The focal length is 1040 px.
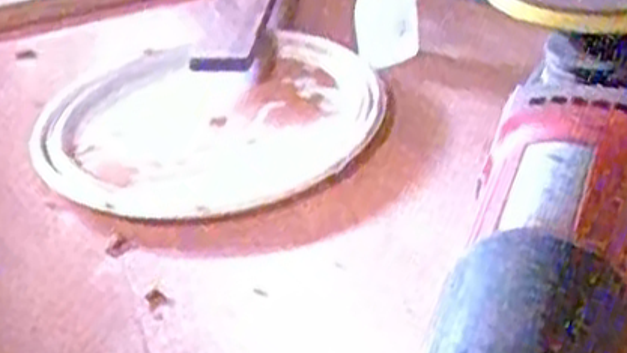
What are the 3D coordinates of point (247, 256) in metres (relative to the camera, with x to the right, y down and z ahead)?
(-0.028, 0.033, 0.437)

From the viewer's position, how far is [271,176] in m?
0.501

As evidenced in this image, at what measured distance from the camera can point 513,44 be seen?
0.471m

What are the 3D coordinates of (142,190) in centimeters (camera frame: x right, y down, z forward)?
(-7.9, 0.6, 48.2)

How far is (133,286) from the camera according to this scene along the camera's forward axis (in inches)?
17.29

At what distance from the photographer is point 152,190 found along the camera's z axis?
482 millimetres

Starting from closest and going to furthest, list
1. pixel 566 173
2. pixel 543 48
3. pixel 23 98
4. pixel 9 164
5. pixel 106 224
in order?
pixel 566 173 < pixel 543 48 < pixel 106 224 < pixel 9 164 < pixel 23 98

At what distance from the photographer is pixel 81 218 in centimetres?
48.0

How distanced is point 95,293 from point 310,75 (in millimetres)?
177

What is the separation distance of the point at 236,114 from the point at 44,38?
0.173 m

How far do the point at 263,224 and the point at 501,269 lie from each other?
0.530 feet

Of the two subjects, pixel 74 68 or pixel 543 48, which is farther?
pixel 74 68

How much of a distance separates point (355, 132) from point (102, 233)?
0.432ft

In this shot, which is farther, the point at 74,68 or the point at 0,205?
the point at 74,68

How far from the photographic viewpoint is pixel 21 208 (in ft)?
1.660

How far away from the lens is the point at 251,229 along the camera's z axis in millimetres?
461

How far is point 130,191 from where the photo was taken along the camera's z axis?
1.577 feet

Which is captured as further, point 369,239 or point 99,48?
point 99,48

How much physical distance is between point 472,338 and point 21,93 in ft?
1.210

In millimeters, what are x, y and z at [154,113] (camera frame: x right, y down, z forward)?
(-84, -33, 550)

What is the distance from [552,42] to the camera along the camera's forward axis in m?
0.414

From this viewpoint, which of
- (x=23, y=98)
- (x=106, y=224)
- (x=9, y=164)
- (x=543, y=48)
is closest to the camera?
(x=543, y=48)

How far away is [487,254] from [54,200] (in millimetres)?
241
